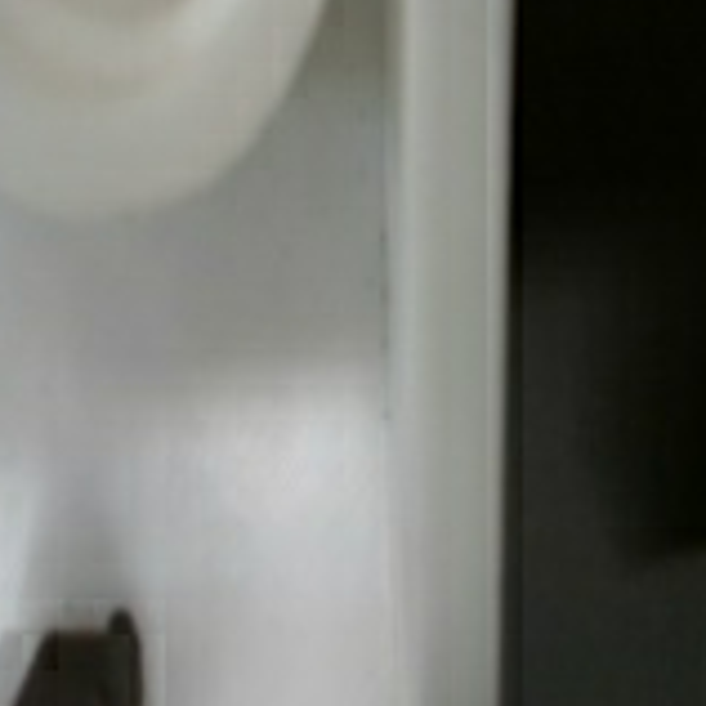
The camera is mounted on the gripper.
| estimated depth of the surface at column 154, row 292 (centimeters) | 7.7 |
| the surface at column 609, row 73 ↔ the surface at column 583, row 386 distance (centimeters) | 2.2 |
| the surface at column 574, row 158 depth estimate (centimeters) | 7.8 |
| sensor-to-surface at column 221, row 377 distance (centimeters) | 7.9 |
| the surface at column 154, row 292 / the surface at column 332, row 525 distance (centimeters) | 2.6 |
